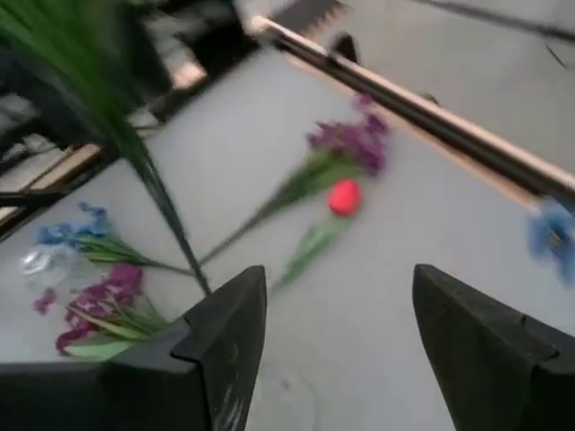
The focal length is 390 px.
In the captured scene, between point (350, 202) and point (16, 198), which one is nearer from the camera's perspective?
point (350, 202)

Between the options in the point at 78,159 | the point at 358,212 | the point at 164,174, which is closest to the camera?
the point at 358,212

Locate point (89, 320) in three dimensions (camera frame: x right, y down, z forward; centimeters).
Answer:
(-24.4, 12.9, 48.3)

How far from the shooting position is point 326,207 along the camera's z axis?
50.7 centimetres

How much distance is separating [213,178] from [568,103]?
156.1 centimetres

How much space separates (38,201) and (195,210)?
0.324 metres

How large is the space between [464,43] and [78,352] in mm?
2065

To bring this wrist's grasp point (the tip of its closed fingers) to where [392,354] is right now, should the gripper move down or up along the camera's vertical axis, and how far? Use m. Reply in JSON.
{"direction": "down", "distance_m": 0.119}

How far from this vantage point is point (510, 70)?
1687 millimetres

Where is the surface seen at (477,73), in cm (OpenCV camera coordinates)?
(87.4, -65.3, 174.1)

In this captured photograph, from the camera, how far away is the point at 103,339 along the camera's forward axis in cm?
49.5

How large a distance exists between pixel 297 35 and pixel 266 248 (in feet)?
1.514

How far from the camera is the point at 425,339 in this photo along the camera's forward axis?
3.77 inches

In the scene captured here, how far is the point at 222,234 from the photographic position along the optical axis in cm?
54.3

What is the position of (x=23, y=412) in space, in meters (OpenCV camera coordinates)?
(-0.025, 0.019, 0.037)

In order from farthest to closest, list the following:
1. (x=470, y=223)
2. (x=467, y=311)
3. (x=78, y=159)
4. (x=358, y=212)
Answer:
(x=78, y=159) → (x=358, y=212) → (x=470, y=223) → (x=467, y=311)

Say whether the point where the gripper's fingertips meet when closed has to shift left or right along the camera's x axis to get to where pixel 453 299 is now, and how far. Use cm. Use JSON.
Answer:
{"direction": "right", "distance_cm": 2.0}

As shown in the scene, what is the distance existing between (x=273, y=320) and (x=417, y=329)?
6.27 inches

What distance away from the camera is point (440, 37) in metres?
1.957

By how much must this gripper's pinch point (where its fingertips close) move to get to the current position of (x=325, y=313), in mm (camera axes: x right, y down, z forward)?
(27, 88, 319)

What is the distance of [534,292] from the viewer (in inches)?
14.27

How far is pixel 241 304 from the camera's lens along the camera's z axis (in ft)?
0.259

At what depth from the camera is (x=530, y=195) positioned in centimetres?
41.9

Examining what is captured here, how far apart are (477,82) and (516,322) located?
1.941m

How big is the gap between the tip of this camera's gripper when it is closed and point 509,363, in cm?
5.1

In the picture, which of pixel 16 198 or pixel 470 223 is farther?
pixel 16 198
